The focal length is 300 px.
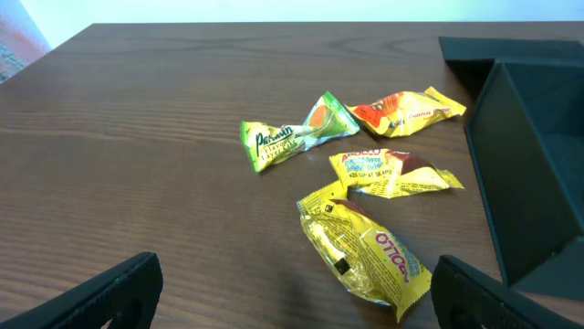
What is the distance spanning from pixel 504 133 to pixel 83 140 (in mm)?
449

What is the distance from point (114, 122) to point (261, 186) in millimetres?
233

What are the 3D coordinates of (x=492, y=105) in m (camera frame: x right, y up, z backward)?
(0.186, 0.056, -0.276)

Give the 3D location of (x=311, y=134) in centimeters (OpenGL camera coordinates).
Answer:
(1.8, 3.1, -30.8)

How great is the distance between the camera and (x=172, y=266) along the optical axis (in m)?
0.240

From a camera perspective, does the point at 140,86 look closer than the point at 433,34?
Yes

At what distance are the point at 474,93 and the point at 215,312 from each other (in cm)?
38.2

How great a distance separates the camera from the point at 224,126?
360mm

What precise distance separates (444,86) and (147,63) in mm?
459

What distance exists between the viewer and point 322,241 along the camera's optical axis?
0.226 m

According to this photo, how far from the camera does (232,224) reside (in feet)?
0.867

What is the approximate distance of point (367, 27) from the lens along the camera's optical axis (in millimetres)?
532

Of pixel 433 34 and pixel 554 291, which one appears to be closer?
pixel 554 291

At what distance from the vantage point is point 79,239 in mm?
262

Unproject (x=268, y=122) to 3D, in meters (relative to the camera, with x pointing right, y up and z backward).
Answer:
(-0.031, 0.052, -0.360)

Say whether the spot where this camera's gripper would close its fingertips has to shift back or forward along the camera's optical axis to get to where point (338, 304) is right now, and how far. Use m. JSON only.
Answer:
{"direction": "forward", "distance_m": 0.116}

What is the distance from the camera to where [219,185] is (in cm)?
29.7

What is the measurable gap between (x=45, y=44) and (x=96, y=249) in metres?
0.669

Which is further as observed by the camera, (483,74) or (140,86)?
(140,86)

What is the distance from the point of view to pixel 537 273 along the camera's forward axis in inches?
7.36

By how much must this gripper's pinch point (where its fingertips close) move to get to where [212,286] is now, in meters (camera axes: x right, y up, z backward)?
(-0.062, -0.059, -0.131)

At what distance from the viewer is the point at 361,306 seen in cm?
21.0

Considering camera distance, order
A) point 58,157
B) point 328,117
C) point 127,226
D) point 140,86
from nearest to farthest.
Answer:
point 127,226, point 328,117, point 58,157, point 140,86

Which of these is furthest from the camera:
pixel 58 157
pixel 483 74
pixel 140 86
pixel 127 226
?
pixel 140 86

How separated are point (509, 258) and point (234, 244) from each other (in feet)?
0.696

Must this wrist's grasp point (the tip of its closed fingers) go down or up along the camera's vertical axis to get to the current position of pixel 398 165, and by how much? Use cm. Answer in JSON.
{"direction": "up", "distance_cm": 3.3}

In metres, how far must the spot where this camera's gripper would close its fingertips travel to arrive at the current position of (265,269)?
0.148
